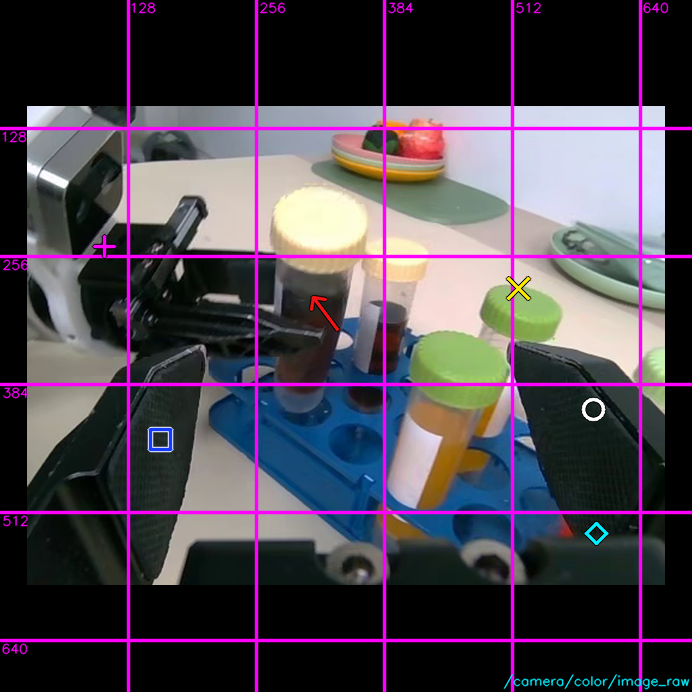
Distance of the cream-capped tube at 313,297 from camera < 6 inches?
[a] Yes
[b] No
[b]
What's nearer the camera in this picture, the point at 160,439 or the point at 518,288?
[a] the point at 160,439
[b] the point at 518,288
[a]
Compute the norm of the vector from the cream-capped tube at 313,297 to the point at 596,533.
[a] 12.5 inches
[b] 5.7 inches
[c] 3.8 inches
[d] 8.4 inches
[b]
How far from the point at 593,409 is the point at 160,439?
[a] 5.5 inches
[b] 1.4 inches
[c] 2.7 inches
[c]
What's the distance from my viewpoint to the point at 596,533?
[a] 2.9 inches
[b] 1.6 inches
[a]
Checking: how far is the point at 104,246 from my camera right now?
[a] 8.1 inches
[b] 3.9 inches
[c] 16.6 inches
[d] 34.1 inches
[a]
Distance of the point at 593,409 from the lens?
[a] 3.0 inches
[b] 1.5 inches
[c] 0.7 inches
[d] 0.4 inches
[a]
